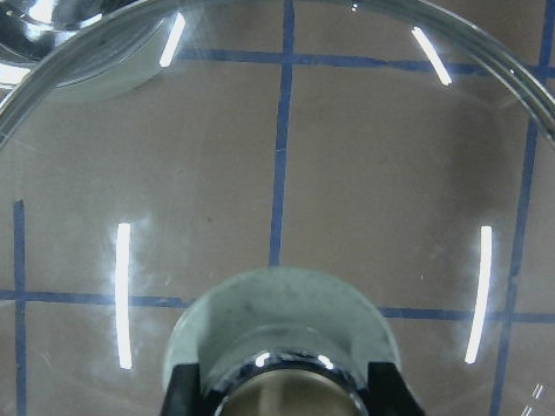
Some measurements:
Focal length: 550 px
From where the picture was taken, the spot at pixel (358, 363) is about 0.150 m away.
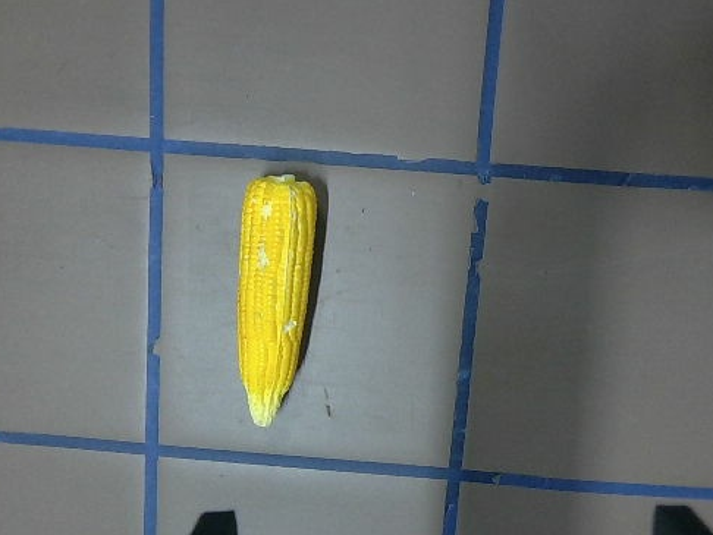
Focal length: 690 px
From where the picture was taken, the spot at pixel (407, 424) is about 0.521 m away.
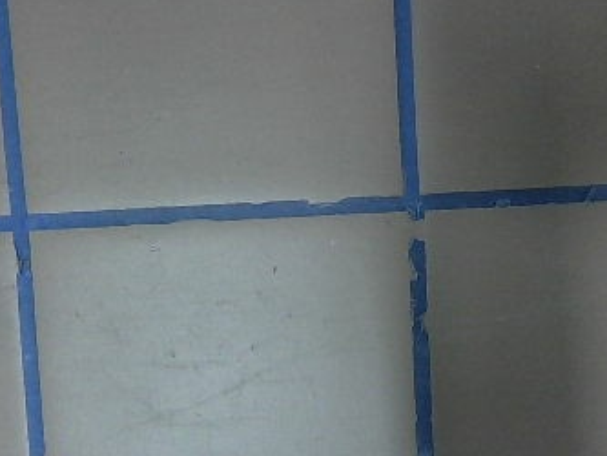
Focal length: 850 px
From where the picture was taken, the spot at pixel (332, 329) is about 0.507 m away.
